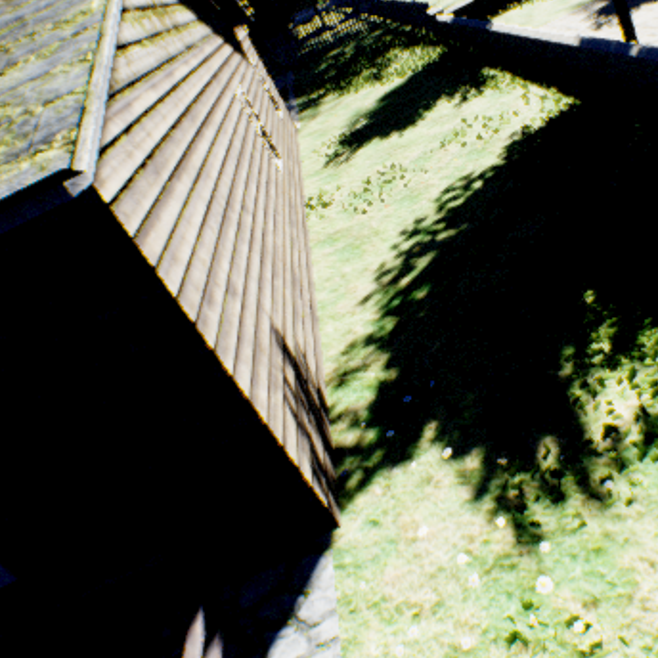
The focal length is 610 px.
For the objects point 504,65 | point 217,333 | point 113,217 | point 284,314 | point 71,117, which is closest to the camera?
point 71,117

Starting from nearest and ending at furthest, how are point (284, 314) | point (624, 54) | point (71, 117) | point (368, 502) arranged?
point (71, 117), point (368, 502), point (284, 314), point (624, 54)

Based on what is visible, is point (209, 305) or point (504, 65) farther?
point (504, 65)

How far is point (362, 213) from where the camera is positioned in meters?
10.2

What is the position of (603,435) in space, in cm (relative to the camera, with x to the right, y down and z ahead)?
(202, 77, 445)

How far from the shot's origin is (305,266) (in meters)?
8.87

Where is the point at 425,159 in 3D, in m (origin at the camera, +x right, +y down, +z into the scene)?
(1.78, -3.15, 10.94)

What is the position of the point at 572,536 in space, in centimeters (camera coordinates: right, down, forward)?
(160, 133, 409)

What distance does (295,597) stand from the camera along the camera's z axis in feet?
16.3

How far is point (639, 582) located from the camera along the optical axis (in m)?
3.66

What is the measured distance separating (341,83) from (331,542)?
19216 mm

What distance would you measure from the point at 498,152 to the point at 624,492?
6.86 m

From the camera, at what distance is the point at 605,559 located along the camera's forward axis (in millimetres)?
3863

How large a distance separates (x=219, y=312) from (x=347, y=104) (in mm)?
15008

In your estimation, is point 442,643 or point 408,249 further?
point 408,249

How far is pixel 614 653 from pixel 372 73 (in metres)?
19.9

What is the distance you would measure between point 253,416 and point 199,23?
7970 mm

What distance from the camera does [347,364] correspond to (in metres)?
6.97

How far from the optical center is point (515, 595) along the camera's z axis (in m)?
4.03

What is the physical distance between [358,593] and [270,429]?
4.21ft

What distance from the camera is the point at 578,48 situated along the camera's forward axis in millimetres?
9625

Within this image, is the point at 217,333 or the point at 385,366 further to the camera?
the point at 385,366

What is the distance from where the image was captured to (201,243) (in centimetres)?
506
